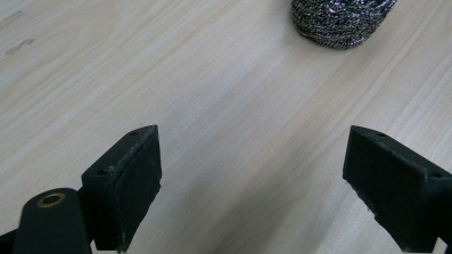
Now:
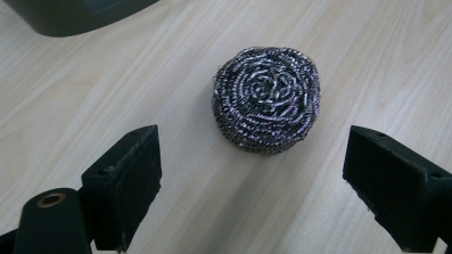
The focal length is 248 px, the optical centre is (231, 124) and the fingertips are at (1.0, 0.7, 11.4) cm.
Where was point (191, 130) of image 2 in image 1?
[266, 22]
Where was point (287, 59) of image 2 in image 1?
out of view
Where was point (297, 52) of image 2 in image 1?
out of view
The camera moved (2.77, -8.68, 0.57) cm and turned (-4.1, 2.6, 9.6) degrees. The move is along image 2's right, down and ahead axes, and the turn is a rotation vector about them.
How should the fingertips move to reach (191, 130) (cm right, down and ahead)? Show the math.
In image 1: (266, 22)
Lens distortion: small
With the camera's turn undone = (266, 22) rotated by (4.1, -2.6, -9.6) degrees = (236, -3)
Parallax in y = -3 − 130 = -133 px
Pixels from centre = -3 − 124 = -127 px
Depth = (focal length × move down − pixels from centre × move ahead) / parallax = (248 × (-8.68) − (-127) × 0.57) / (-133) = (-2152.64 − (-72.39)) / (-133) = -2080.25 / (-133) = 15.6 cm
Right of the camera = (x − centre x) × depth / focal length = (191 − 231) × 15.6 / 248 = -2.5 cm
Down from the camera = (y − centre y) × depth / focal length = (130 − 124) × 15.6 / 248 = 0.4 cm
From the fingertips = (right, down, depth) − fingertips = (-2.5, 0.4, 15.6) − (1.0, 0.7, 11.4) = (-3.5, -0.3, 4.2) cm
Between the fingers? no
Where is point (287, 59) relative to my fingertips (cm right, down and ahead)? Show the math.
In image 1: out of view, so can't triangulate
Depth by eye ≈ 12.8 cm
Right of the camera = (x − centre x) × depth / focal length = (287 − 231) × 12.8 / 248 = 2.9 cm
Down from the camera = (y − centre y) × depth / focal length = (59 − 124) × 12.8 / 248 = -3.4 cm
From the fingertips = (right, down, depth) − fingertips = (2.9, -3.4, 12.8) − (1.0, 0.7, 11.4) = (1.9, -4.1, 1.4) cm
Between the fingers? no
